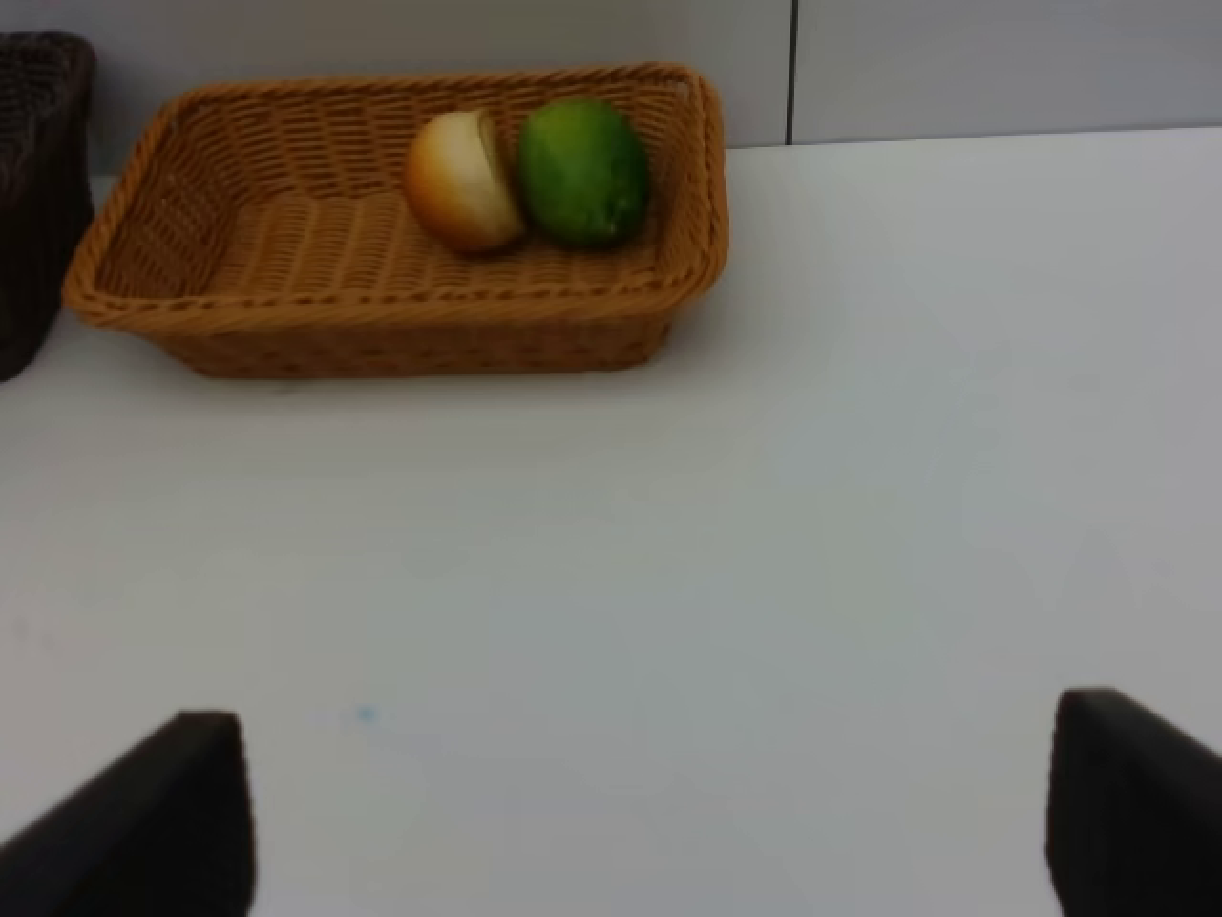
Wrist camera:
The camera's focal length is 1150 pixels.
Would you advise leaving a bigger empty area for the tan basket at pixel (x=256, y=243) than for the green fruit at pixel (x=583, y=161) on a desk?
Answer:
Yes.
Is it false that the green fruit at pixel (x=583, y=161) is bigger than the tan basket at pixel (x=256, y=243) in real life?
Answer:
Yes.
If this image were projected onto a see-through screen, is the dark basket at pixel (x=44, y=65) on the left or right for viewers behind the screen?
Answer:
Right.
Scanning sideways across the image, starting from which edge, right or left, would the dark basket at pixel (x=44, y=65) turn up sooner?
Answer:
Left.
